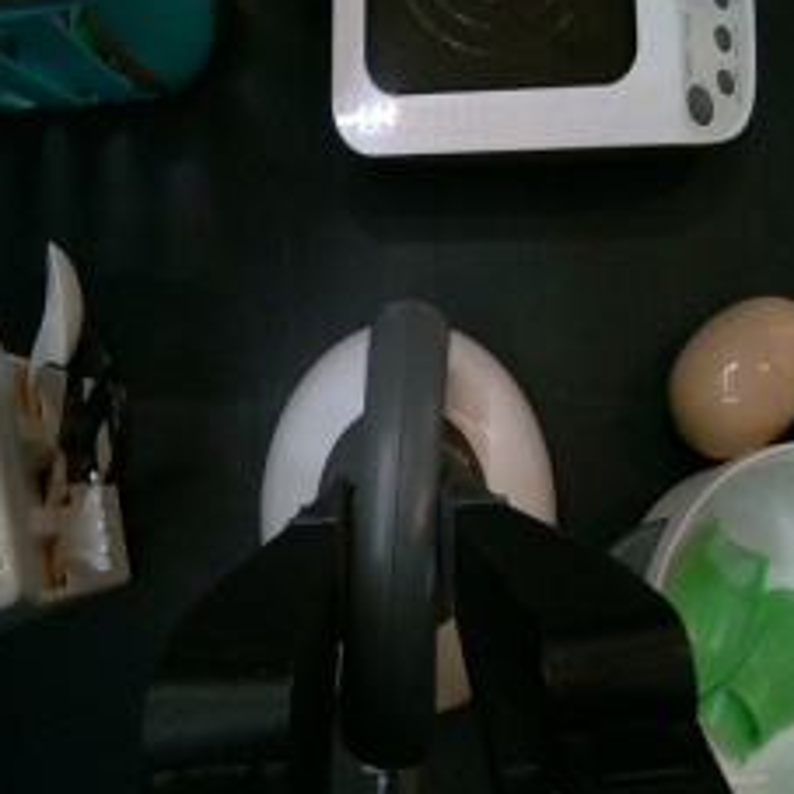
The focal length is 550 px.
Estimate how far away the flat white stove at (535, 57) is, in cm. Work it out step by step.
Actual size ≈ 17.5 cm
Opposite edges: (334, 57), (753, 57)
Apparent size = 753 − 334 = 419 px
Distance from the camera = focal length × actual size ÷ apparent size = 550 × 17.5 ÷ 419 = 23.0 cm
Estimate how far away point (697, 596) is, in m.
0.225
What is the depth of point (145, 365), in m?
0.263
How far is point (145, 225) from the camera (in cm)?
26.8
